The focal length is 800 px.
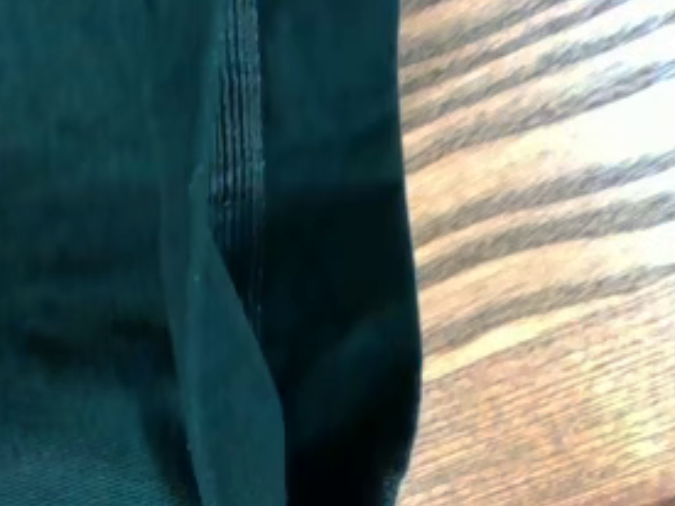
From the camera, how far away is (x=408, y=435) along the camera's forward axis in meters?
0.187

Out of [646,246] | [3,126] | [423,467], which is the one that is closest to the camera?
[3,126]

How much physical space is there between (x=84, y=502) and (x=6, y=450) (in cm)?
2.2

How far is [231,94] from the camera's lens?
0.507ft

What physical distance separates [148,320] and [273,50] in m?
0.063

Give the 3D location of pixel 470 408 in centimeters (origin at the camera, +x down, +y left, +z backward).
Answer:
(3.7, -3.1, -19.1)

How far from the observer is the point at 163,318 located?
171mm

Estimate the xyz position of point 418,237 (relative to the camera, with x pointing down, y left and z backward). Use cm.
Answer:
(-0.3, -1.7, -17.2)

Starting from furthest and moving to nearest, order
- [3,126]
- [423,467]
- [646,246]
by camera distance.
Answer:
[423,467]
[646,246]
[3,126]

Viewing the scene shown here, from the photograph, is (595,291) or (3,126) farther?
(595,291)

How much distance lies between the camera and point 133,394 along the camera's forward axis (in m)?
0.174

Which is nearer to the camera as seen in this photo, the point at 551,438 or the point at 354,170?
the point at 354,170

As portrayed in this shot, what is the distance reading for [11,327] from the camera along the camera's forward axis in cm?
17.0

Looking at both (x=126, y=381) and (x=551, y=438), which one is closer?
(x=126, y=381)

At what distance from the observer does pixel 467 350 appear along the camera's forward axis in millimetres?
185

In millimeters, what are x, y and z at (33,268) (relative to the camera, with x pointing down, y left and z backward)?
(3, 66, -167)

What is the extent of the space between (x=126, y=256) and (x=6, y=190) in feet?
0.093

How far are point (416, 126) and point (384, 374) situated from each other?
0.182ft

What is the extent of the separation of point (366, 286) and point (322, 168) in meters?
0.028

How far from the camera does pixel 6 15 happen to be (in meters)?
0.146

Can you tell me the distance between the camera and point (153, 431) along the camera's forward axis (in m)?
0.177

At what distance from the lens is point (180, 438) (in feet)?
0.583

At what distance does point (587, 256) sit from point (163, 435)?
0.102 metres
